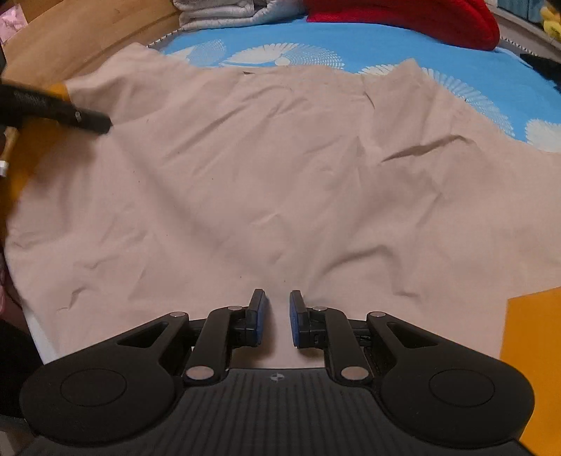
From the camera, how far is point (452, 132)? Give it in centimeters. 18.1 centimeters
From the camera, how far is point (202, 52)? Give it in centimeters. 57.4 centimeters
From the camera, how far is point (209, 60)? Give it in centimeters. 52.3 centimeters
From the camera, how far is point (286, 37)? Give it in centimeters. 53.9 centimeters
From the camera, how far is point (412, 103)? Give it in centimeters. 19.2 centimeters
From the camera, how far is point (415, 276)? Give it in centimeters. 15.0 centimeters
